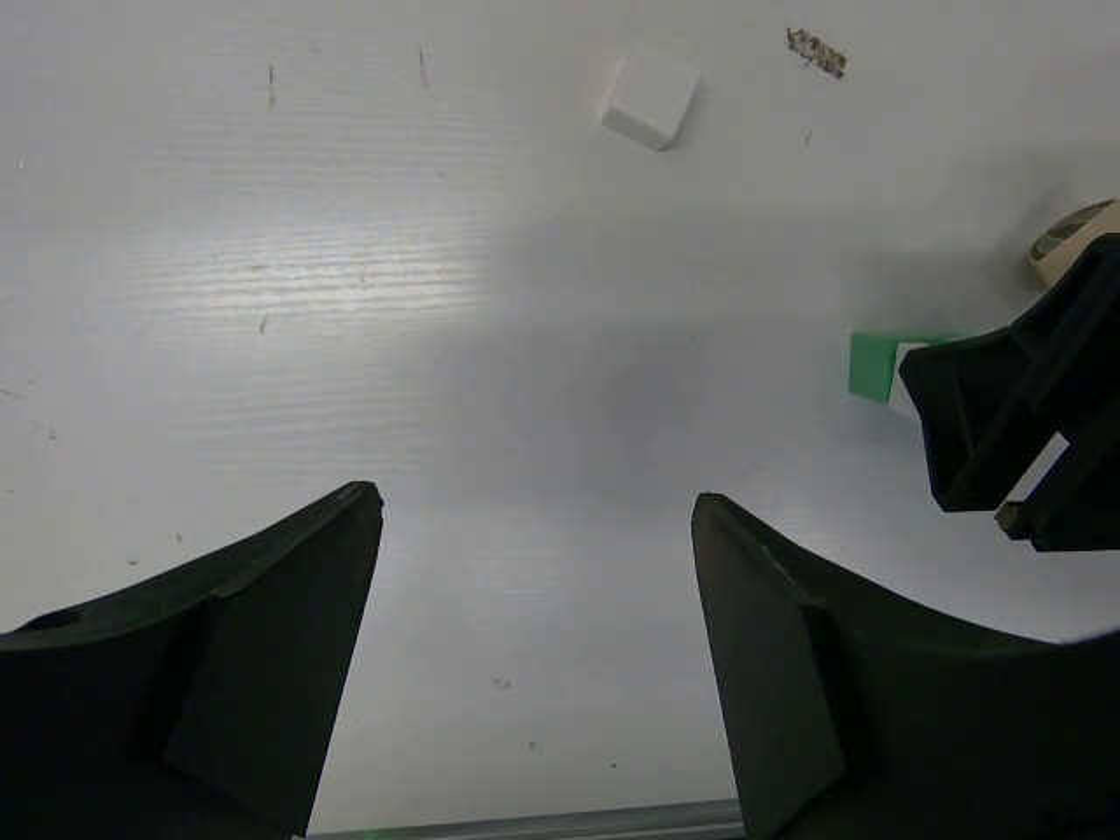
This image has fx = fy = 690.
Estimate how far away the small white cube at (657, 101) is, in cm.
27.6
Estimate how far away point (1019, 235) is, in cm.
33.0
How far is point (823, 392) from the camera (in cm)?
33.8
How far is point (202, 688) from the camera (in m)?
0.078
